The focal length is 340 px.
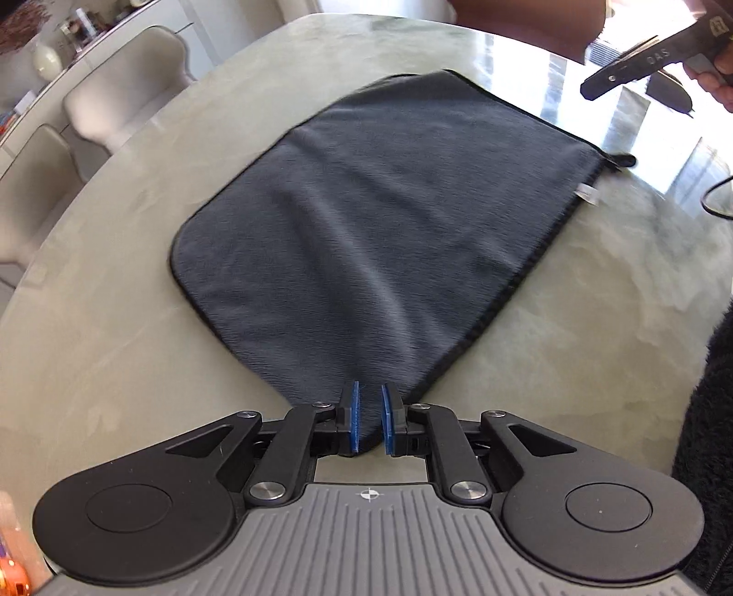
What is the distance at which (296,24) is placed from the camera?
1.730 feet

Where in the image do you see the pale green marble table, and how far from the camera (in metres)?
(114, 344), 0.269 metres

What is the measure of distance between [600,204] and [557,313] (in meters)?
0.118

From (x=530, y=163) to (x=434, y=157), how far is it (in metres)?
0.085

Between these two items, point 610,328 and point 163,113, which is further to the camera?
point 163,113

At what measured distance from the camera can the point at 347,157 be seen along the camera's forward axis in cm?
28.8

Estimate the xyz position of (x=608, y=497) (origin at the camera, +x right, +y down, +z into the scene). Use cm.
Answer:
(4.8, 3.8, 4.9)

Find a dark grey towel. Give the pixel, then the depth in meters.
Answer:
(366, 211), 0.258 meters

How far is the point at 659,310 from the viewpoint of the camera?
0.188 m

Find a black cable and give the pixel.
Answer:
(705, 206)

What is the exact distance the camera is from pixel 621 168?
0.244 meters

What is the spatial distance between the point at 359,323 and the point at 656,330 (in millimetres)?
218

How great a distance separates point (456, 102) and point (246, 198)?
0.232 metres

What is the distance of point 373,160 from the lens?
0.280 meters

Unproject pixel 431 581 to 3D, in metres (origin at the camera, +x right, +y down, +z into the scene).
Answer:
(0.009, 0.041, 0.039)

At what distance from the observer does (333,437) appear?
94mm

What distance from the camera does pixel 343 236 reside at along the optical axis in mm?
252

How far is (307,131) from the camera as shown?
31.9cm

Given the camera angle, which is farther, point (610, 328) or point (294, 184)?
point (294, 184)

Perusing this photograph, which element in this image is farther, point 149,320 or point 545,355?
point 149,320
